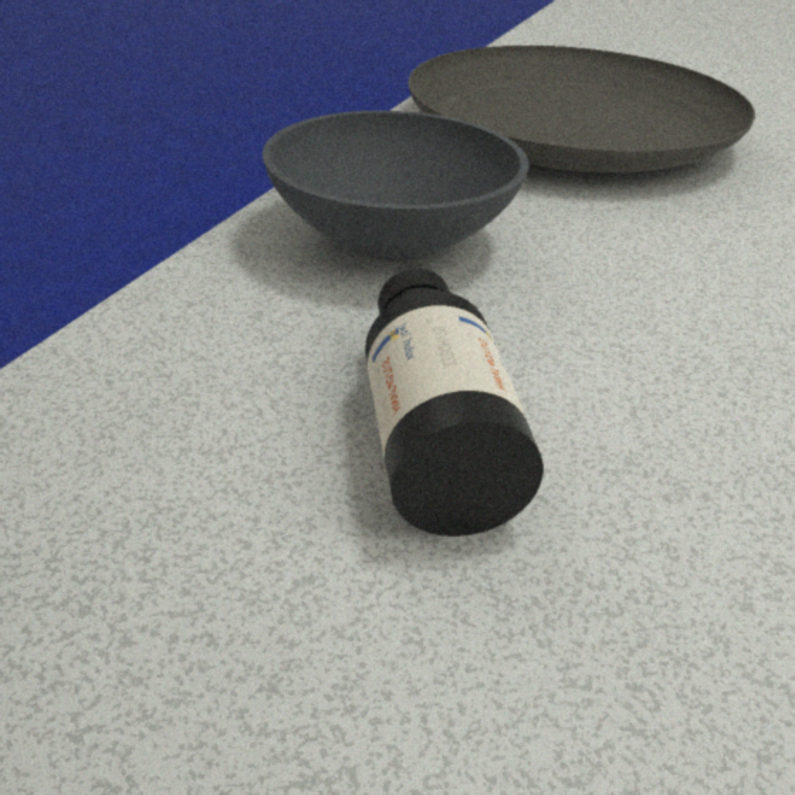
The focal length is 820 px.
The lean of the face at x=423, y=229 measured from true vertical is 29°.
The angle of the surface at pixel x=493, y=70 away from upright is 55°.
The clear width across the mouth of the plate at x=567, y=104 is 23.0 cm.
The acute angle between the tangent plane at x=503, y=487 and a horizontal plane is 90°.
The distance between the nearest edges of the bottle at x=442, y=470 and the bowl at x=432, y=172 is 4.1 cm.
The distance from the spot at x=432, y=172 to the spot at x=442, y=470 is 25.7 cm.
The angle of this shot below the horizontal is 37°.
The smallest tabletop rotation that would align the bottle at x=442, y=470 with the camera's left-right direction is 82°.
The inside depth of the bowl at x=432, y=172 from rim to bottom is 4.0 cm.
